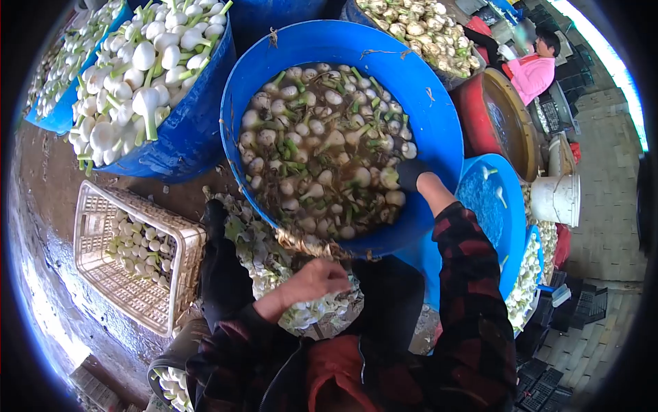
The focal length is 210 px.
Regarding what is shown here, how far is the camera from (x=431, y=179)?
0.430 meters

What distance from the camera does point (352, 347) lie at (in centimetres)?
29.0

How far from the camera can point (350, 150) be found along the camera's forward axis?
59.6 centimetres

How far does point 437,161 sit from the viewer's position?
0.578 meters

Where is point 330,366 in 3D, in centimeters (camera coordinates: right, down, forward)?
(0.0, 19.8, 20.3)

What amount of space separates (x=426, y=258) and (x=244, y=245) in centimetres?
58.4

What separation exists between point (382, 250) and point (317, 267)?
0.166 m

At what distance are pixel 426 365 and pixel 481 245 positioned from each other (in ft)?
0.723

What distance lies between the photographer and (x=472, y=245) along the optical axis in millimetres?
301

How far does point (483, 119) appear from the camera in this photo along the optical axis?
605mm

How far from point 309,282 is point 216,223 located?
501mm

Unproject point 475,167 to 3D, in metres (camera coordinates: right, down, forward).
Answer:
(0.495, -0.126, 0.590)

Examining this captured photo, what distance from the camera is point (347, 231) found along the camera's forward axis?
1.891ft

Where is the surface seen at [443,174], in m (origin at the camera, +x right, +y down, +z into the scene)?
(0.336, -0.087, 0.561)

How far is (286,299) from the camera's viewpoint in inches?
12.03

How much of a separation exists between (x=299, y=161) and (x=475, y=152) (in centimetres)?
71.1

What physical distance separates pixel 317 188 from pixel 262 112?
26.4 cm

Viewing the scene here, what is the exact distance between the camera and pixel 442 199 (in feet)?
1.290
